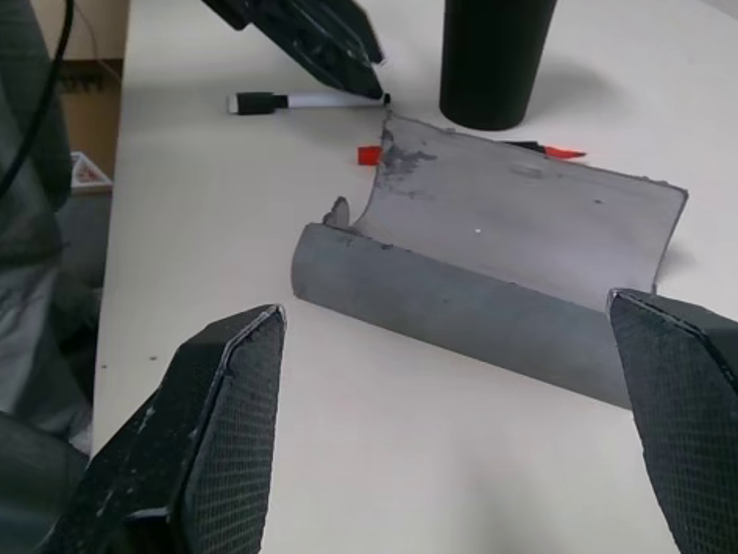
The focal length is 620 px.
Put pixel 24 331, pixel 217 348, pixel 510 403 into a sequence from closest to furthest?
pixel 217 348, pixel 510 403, pixel 24 331

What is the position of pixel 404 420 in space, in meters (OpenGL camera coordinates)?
(0.014, -0.053, -0.223)

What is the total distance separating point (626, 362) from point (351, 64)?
0.31 meters

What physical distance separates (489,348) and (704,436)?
0.17 m

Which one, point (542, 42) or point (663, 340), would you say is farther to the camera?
point (542, 42)

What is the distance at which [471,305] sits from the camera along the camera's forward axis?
251mm

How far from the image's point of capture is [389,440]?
21.7cm

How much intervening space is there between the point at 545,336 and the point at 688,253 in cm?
10.8

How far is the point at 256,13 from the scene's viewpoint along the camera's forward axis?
13.56 inches

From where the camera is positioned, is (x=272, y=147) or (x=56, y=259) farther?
(x=56, y=259)

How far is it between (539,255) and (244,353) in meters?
0.23

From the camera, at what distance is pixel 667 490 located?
8.0cm

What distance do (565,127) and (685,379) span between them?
369 mm

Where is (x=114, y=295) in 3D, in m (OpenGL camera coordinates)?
(-0.114, -0.008, -0.277)

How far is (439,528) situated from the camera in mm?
192

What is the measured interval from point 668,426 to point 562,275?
0.661 feet

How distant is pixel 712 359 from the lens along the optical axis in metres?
0.07

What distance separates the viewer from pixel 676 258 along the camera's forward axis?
292 millimetres

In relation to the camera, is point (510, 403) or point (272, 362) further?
point (510, 403)

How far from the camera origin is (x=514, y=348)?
24.2 cm

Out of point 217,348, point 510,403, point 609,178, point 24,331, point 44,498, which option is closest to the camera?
point 217,348

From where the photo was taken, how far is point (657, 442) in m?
0.08

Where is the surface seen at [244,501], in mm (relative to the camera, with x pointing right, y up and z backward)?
(-15, -27, -74)
